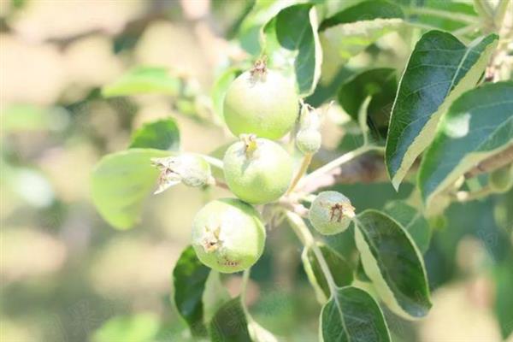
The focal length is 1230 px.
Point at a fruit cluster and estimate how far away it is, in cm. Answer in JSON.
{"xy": [254, 172], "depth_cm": 34.9}
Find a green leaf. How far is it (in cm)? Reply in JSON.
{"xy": [431, 94], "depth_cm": 35.8}
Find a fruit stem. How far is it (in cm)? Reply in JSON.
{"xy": [340, 162], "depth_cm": 40.1}
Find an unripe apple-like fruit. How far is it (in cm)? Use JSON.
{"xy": [261, 104], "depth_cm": 35.8}
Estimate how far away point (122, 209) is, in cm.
46.0
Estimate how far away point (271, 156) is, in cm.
35.1
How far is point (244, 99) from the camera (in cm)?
36.0
